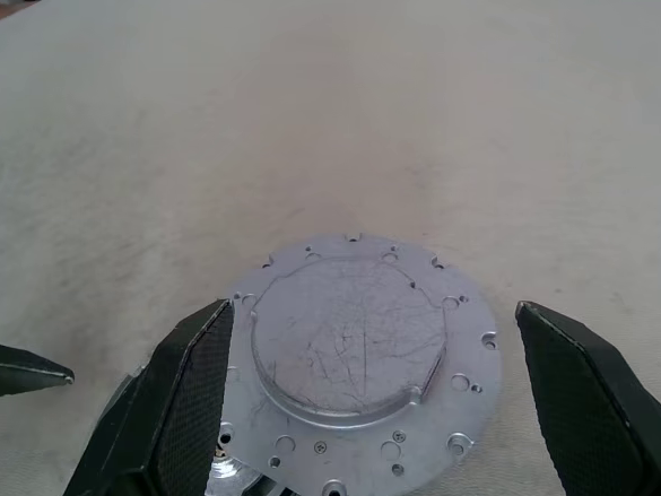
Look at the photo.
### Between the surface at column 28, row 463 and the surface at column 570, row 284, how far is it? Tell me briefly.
The distance is about 21.3 cm.

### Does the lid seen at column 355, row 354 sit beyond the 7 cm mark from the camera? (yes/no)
yes

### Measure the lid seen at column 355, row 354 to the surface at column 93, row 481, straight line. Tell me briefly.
Approximately 7.5 cm.

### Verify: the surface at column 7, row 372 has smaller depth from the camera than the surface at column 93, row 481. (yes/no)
no

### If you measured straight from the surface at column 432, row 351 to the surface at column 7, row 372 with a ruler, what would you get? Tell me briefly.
Just about 14.1 cm.

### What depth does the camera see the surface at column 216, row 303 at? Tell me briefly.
10.2 cm from the camera.

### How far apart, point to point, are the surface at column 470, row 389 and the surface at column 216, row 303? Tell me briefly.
Approximately 7.3 cm.

